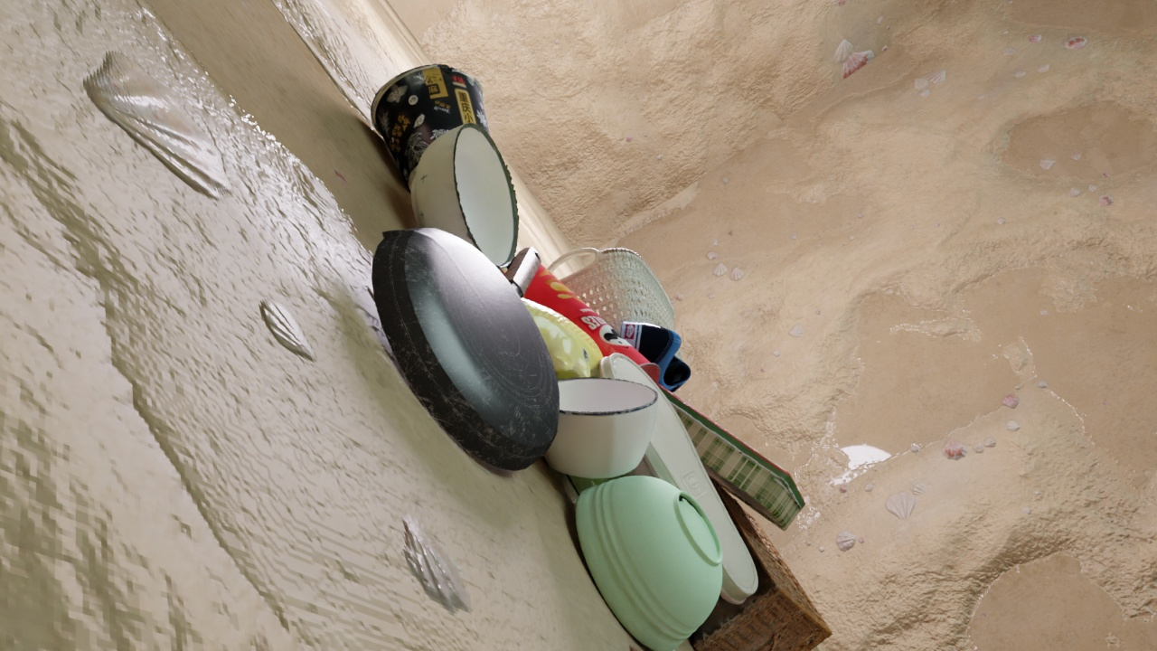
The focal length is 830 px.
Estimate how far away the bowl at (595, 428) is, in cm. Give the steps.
Opposite edges: (557, 428), (654, 428)
Actual size parallel to the image plane ≈ 8.7 cm
Size in the image = 654 − 557 = 97 px
Distance = focal length × actual size ÷ size in the image = 830 × 8.7 ÷ 97 = 74.4 cm
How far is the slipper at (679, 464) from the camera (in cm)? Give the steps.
Opposite edges: (618, 353), (746, 600)
Actual size parallel to the image plane ≈ 27.6 cm
Size in the image = √((746 − 618)² + (600 − 353)²) = 278 px
Distance = focal length × actual size ÷ size in the image = 830 × 27.6 ÷ 278 = 82.4 cm
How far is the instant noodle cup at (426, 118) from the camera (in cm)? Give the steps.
Opposite edges: (384, 142), (479, 82)
Actual size parallel to the image plane ≈ 13.1 cm
Size in the image = √((479 − 384)² + (142 − 82)²) = 112 px
Distance = focal length × actual size ÷ size in the image = 830 × 13.1 ÷ 112 = 97.1 cm
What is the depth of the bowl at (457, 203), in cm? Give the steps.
Opposite edges: (476, 125), (476, 247)
Actual size parallel to the image plane ≈ 12.8 cm
Size in the image = 247 − 125 = 122 px
Distance = focal length × actual size ÷ size in the image = 830 × 12.8 ÷ 122 = 87.1 cm
